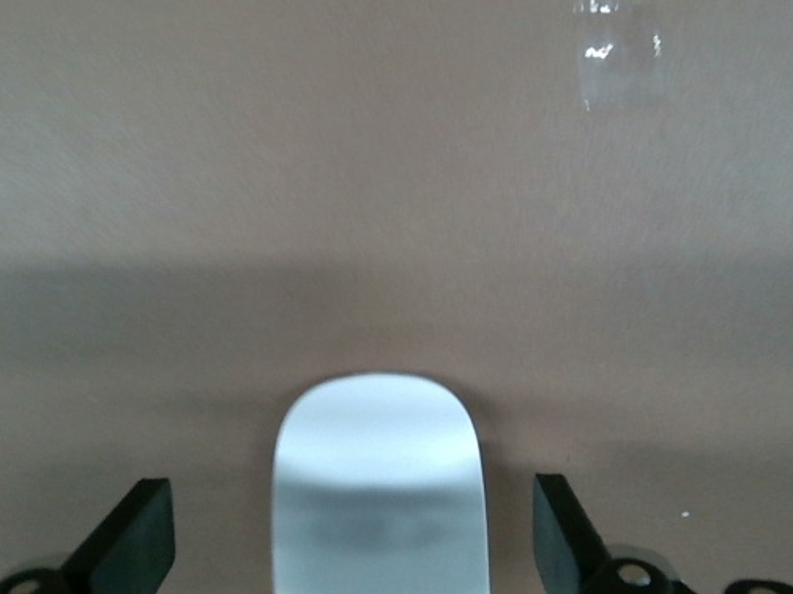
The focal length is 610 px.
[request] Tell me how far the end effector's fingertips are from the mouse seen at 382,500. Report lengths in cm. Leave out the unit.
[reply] 1.7
